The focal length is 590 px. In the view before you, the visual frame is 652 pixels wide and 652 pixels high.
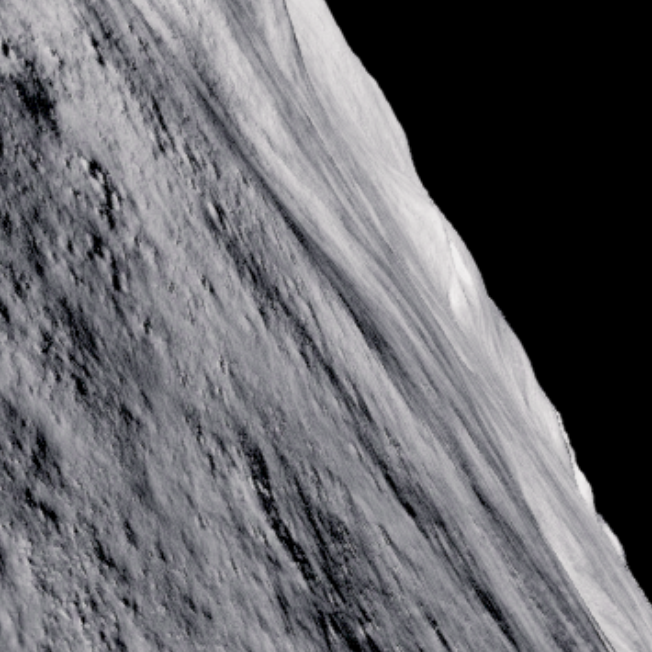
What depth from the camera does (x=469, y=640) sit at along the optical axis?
2567 cm

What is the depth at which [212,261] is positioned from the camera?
81.7 feet

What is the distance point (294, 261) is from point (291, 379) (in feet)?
52.9

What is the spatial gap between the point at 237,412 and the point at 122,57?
21519mm

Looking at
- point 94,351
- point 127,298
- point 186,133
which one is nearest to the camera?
point 94,351

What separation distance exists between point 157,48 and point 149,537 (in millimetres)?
36738

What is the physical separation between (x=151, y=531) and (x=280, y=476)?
766 cm

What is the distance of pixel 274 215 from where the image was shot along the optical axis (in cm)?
4333

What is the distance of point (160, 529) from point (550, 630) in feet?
141

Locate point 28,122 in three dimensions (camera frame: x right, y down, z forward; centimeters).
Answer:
(-894, -610, 1682)

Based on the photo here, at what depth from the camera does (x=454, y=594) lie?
28.2 meters

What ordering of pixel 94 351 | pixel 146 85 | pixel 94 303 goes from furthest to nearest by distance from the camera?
pixel 146 85 → pixel 94 303 → pixel 94 351

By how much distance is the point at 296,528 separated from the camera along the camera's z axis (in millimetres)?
17367

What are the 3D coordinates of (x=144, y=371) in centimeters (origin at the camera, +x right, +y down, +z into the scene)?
(-484, 121, 1487)

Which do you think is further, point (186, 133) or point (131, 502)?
point (186, 133)

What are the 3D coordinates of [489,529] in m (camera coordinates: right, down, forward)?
(12.75, 16.60, 49.25)

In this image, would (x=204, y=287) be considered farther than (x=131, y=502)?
Yes

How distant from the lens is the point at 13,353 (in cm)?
1081

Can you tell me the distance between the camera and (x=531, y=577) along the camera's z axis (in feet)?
179

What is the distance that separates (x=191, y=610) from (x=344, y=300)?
1606 inches

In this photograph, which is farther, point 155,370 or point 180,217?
point 180,217

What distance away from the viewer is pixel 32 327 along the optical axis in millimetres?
11754

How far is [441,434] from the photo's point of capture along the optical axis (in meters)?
56.4
